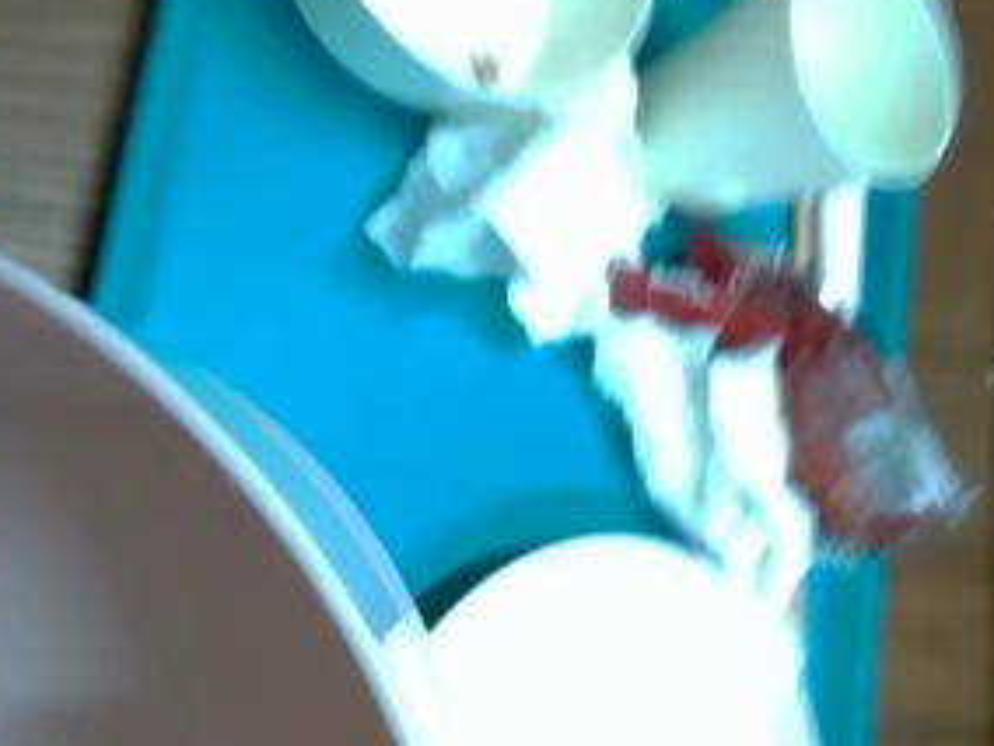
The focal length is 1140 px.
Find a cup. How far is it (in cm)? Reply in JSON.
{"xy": [803, 92], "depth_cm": 32.4}
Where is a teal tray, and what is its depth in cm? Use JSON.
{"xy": [453, 422], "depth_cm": 34.9}
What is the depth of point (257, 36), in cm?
32.3
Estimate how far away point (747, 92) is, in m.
0.339
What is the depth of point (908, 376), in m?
0.478
